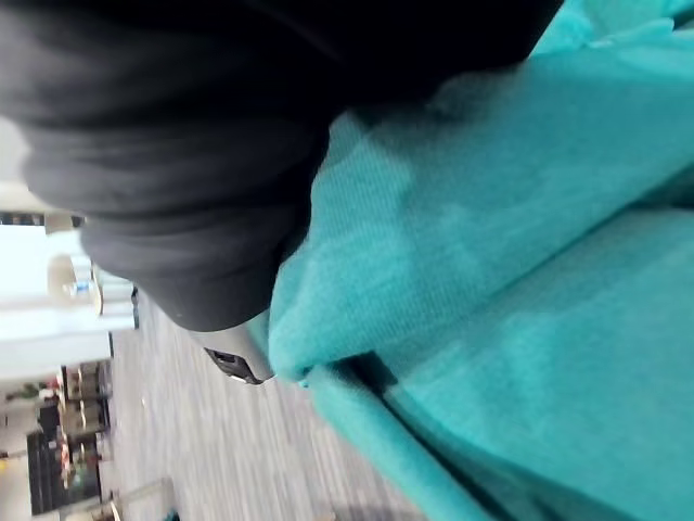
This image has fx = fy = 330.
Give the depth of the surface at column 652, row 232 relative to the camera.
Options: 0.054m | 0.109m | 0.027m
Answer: 0.054m
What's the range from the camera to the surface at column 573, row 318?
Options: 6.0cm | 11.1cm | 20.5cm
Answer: 6.0cm
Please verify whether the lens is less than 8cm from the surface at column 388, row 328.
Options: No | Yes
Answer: Yes
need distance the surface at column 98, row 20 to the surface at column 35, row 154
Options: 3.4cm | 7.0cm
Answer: 3.4cm
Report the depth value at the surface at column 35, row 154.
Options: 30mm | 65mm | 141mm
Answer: 65mm
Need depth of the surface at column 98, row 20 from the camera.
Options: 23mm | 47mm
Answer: 47mm
